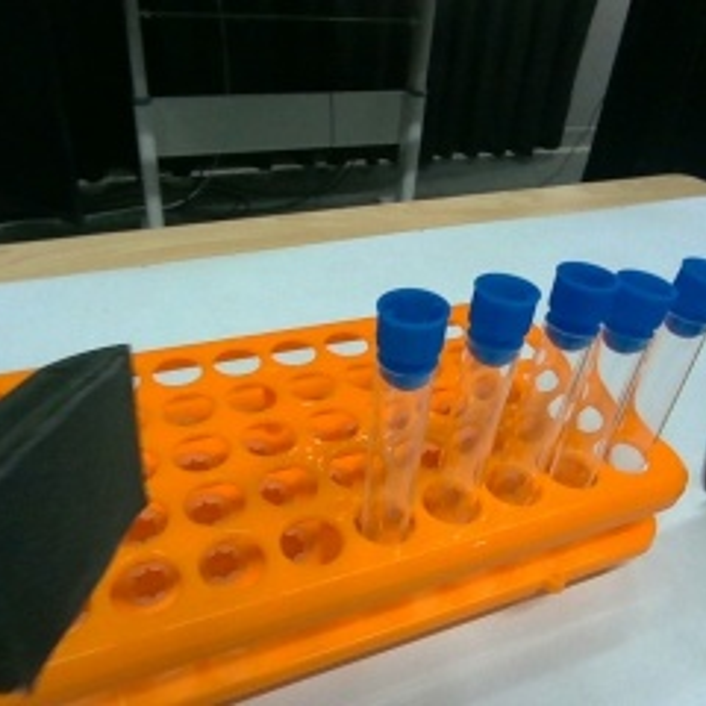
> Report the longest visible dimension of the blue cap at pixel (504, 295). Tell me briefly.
At full length, the blue cap at pixel (504, 295) measures close to 1 inch.
